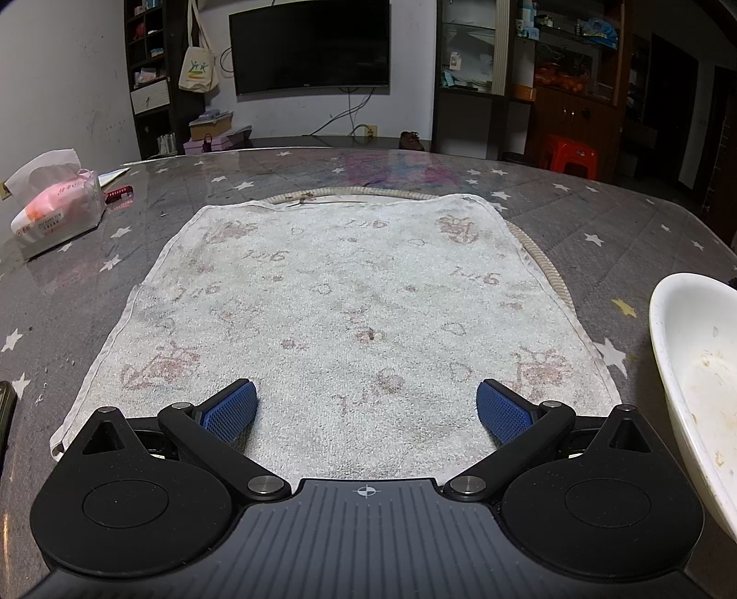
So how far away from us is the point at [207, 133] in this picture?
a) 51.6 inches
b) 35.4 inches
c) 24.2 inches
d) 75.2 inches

d) 75.2 inches

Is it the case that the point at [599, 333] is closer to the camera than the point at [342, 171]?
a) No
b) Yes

b) Yes

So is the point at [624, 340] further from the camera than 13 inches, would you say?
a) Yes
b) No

b) No

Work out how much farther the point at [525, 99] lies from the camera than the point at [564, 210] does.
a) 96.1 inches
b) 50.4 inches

b) 50.4 inches

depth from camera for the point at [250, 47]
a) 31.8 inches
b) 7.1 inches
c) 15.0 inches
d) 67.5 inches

d) 67.5 inches

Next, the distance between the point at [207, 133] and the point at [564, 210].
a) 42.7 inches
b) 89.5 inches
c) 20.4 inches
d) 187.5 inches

b) 89.5 inches

